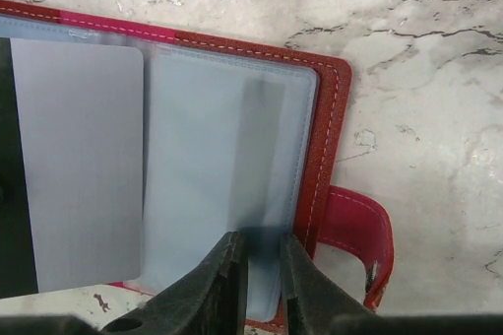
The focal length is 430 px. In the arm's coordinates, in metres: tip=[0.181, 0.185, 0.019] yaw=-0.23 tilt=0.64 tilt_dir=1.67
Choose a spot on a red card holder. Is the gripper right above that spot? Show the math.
Red card holder: pixel (341, 221)
Where the gripper would land: (267, 237)
Gap right in the image ≈ 0.026 m
Gap up in the image ≈ 0.007 m
Image right, in the arm's axes = (cos(yaw), sin(yaw)) = (cos(-0.23), sin(-0.23)) = (0.974, -0.228)
Image up, in the arm's axes = (-sin(yaw), cos(yaw)) = (0.228, 0.974)
Move = gap right × image right + gap up × image up = 0.026 × (0.974, -0.228) + 0.007 × (0.228, 0.974) = (0.027, 0.001) m
Goal = tip + move = (0.181, 0.185) + (0.027, 0.001) = (0.208, 0.186) m
Length of the move = √(0.027² + 0.001²) = 0.027 m
Lined up (within 0.02 m)? 0.027 ≥ 0.02, so no
